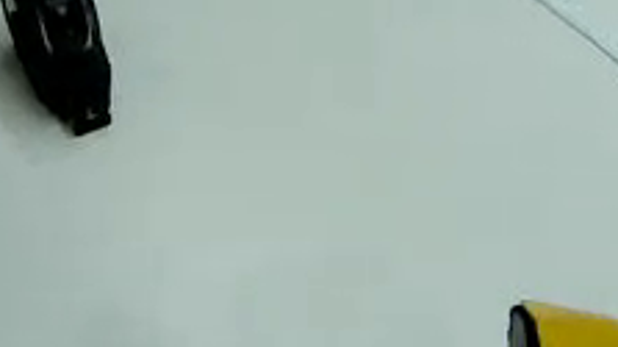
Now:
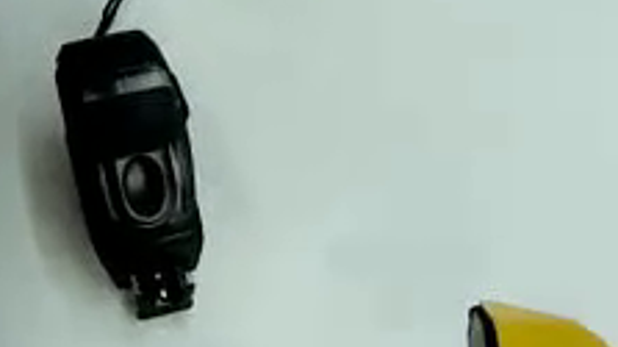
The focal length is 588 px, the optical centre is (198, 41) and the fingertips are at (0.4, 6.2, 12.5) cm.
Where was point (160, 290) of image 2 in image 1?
[87, 110]
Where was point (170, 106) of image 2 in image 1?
out of view
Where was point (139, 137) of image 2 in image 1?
out of view
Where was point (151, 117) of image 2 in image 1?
out of view
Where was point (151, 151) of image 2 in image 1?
out of view
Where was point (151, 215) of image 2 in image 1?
[78, 41]
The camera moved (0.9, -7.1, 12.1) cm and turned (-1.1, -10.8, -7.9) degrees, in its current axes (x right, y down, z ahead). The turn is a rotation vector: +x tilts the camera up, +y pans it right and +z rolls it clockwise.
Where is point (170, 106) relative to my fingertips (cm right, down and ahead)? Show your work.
Match in image 1: out of view, so can't triangulate
Depth ≈ 20.7 cm
Right of the camera = (x − centre x) × depth / focal length = (170 − 198) × 20.7 / 588 = -1.0 cm
Down from the camera = (y − centre y) × depth / focal length = (106 − 41) × 20.7 / 588 = 2.3 cm
From the fingertips = (right, down, depth) − fingertips = (-1.0, 2.3, 20.7) − (0.4, 6.2, 12.5) = (-1.4, -3.9, 8.2) cm
Is that point where the fingertips would close? no
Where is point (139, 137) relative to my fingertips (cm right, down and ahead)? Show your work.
Match in image 1: out of view, so can't triangulate
Depth ≈ 20.3 cm
Right of the camera = (x − centre x) × depth / focal length = (139 − 198) × 20.3 / 588 = -2.0 cm
Down from the camera = (y − centre y) × depth / focal length = (137 − 41) × 20.3 / 588 = 3.3 cm
From the fingertips = (right, down, depth) − fingertips = (-2.0, 3.3, 20.3) − (0.4, 6.2, 12.5) = (-2.4, -2.9, 7.8) cm
Is that point where the fingertips would close? no
